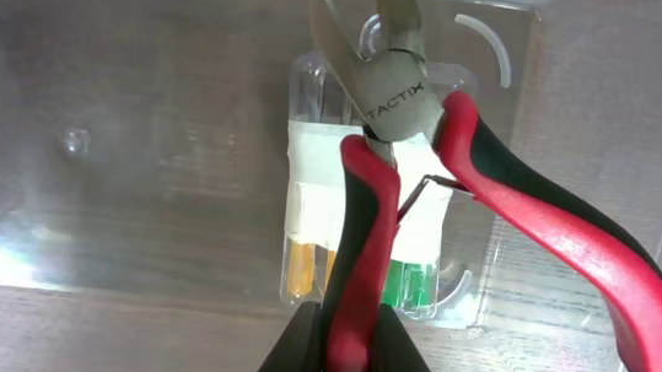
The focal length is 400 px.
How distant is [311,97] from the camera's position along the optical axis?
18.3cm

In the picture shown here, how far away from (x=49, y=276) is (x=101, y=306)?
1.18 inches

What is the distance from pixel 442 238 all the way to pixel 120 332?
0.177 m

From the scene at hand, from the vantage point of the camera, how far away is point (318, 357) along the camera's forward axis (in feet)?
0.266

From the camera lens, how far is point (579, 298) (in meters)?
0.204

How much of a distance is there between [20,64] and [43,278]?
10.7 cm

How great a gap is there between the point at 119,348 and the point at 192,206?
9.3 centimetres

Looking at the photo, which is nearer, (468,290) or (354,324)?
(354,324)

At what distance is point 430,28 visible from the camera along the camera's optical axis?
0.570 ft

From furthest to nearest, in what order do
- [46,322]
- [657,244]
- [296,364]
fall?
[46,322] > [657,244] > [296,364]

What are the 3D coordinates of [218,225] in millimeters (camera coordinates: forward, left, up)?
(200, 56, -19)

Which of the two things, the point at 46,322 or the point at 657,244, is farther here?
the point at 46,322

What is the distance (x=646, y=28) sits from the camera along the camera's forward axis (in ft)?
0.559

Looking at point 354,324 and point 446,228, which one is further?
point 446,228

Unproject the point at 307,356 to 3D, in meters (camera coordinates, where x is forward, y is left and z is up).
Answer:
(0.069, 0.004, -0.029)

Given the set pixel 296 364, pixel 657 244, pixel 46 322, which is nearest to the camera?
pixel 296 364

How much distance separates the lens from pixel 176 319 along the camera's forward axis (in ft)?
0.703

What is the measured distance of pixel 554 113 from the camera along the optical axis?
181mm

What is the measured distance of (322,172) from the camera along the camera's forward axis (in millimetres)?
155

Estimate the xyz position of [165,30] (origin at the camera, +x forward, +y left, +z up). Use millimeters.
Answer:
(178, 74, 70)

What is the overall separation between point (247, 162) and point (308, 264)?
5.7cm

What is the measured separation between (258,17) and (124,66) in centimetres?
6.6

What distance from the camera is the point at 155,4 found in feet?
0.575
